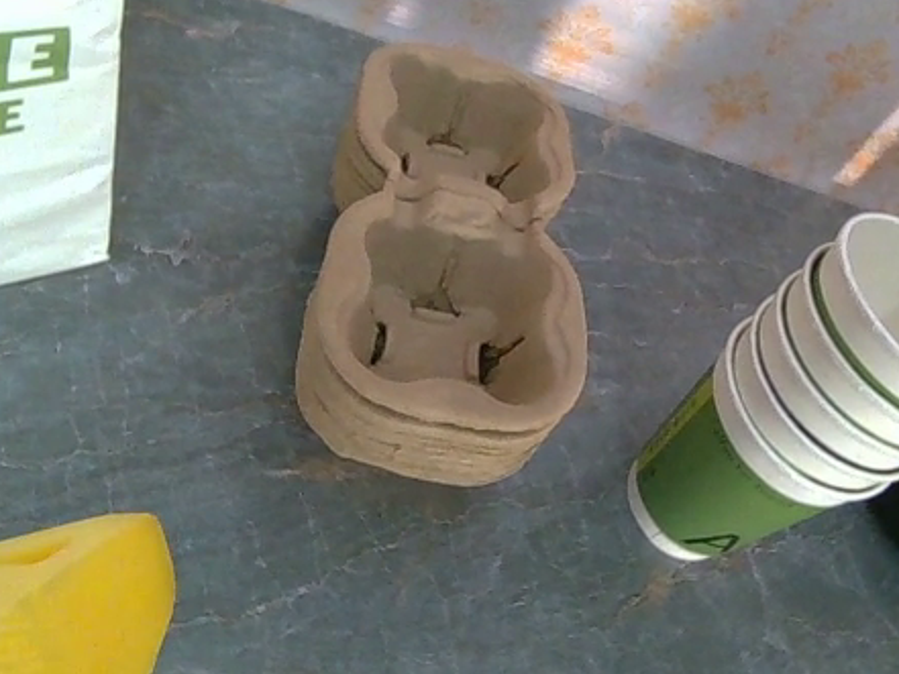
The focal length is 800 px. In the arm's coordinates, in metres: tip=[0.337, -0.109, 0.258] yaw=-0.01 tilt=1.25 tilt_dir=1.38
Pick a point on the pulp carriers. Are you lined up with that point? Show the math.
Pulp carriers: at (447, 332)
Where the gripper would land if it went straight down: below the picture
Offset right in the picture: about 0.040 m
Offset up in the picture: about 0.176 m
Picture right, in the arm's axes = (cos(yaw), sin(yaw)) = (cos(-0.01), sin(-0.01)) = (1.000, -0.010)
Picture up, in the arm's axes = (-sin(yaw), cos(yaw)) = (0.010, 1.000)
Move = offset right * picture right + offset up * picture up = 0.040 * (1.000, -0.010) + 0.176 * (0.010, 1.000) = (0.042, 0.176) m
Goal = tip + move = (0.337, -0.109) + (0.042, 0.176) = (0.379, 0.067) m
Length of the move = sqrt(0.042^2 + 0.176^2) = 0.181 m
Lined up (within 0.02 m)? 0.181 >= 0.02, so no
